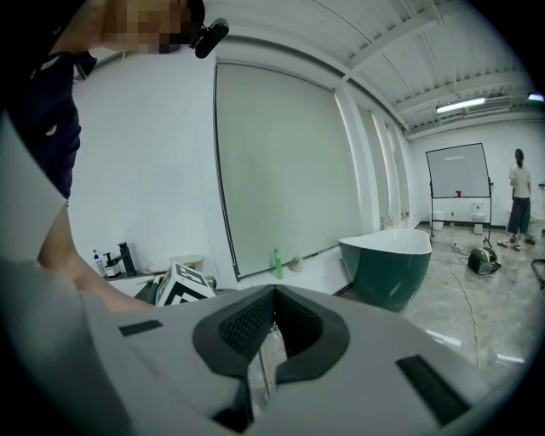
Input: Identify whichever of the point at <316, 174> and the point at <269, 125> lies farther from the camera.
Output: point at <316, 174>
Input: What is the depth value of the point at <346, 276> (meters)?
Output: 1.185
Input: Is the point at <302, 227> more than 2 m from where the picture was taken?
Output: no
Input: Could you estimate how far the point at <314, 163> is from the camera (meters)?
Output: 1.203
